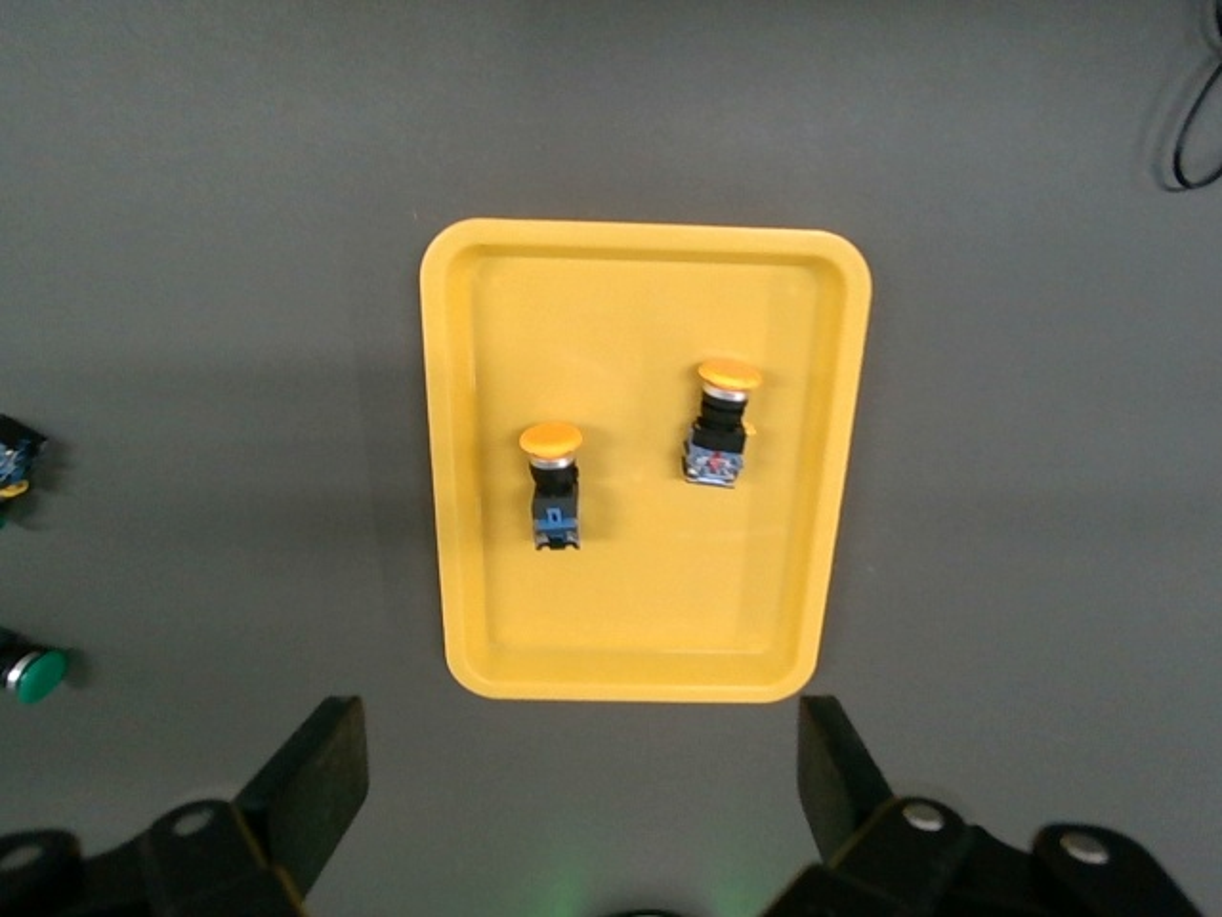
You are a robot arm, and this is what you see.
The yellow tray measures 26.6 centimeters across.
